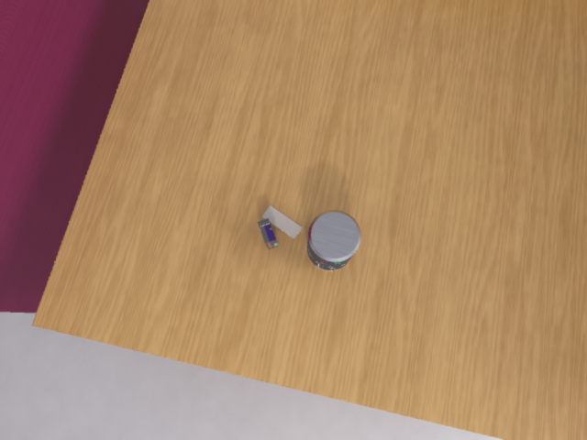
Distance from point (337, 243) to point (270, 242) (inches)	4.5
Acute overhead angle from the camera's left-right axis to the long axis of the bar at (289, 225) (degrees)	35
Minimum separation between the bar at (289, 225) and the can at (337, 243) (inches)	0.8
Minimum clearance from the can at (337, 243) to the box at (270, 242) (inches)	1.9
